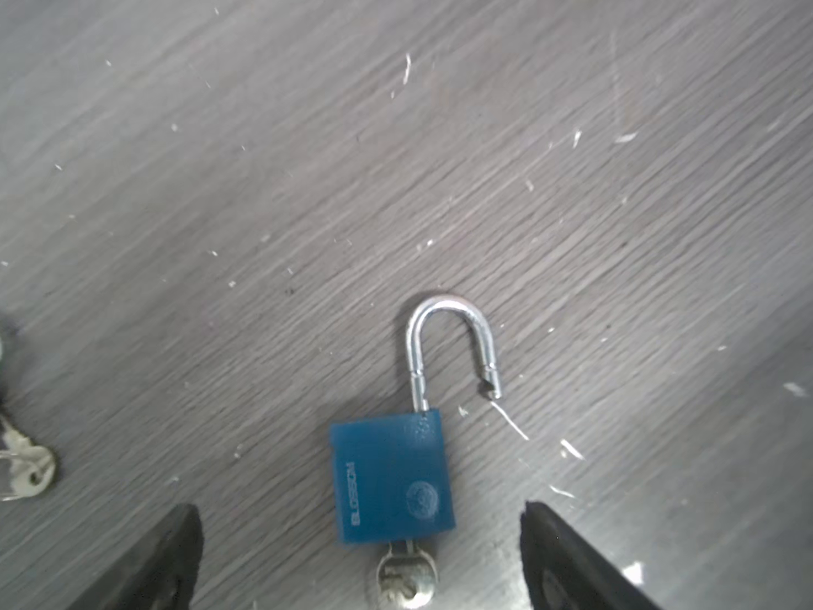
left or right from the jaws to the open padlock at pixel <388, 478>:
right
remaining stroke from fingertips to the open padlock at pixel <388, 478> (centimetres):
2.2
